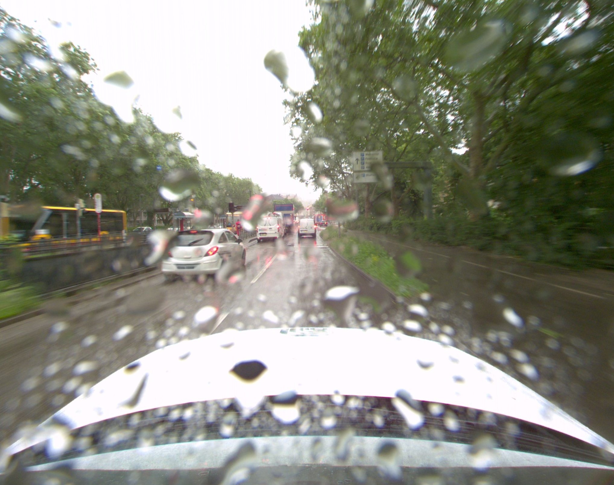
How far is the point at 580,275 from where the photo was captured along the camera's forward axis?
6.95 meters

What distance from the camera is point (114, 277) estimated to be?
7893mm

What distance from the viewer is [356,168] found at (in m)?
17.3

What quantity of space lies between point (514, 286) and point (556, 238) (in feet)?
11.1

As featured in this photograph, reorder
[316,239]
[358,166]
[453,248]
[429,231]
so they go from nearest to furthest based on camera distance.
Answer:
[453,248] < [429,231] < [358,166] < [316,239]

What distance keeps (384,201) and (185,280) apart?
1293 centimetres

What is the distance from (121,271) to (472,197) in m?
11.8

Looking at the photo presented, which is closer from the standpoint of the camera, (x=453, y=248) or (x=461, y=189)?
(x=461, y=189)

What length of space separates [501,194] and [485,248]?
90.0 inches

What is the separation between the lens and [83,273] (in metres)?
6.74

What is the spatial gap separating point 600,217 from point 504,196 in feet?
8.90

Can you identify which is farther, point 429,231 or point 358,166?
point 358,166

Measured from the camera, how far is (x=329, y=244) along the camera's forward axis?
1941 cm

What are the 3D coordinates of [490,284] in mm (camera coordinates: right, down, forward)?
(3886, 861, 6433)

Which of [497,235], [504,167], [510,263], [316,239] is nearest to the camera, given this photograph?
[510,263]

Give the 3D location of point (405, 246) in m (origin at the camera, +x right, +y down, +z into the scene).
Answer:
(4.90, 0.18, 14.95)

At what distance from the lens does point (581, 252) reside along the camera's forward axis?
24.7ft

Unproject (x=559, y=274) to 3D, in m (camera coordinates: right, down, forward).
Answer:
(5.87, 0.72, 7.07)

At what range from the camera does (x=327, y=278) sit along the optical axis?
831 cm

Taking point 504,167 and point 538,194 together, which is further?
point 504,167

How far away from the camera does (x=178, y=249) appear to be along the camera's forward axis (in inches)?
307

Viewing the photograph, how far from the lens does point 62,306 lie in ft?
19.1

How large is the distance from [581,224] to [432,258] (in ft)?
13.1
